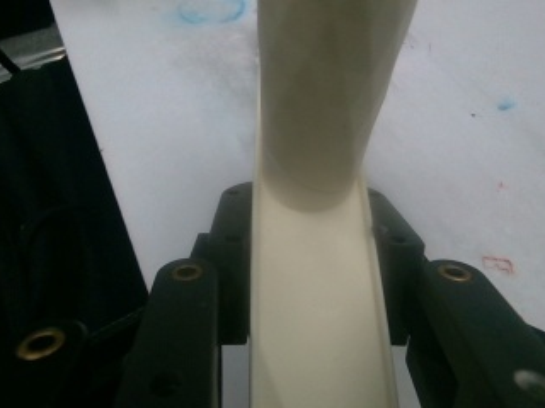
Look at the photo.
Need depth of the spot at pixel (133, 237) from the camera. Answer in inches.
7.1 in
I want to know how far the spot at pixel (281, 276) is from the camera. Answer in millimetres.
79 mm
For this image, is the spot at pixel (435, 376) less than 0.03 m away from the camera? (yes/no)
no
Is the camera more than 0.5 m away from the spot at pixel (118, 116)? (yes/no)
no
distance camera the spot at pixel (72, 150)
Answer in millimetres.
279 mm
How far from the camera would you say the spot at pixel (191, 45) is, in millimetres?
249 mm
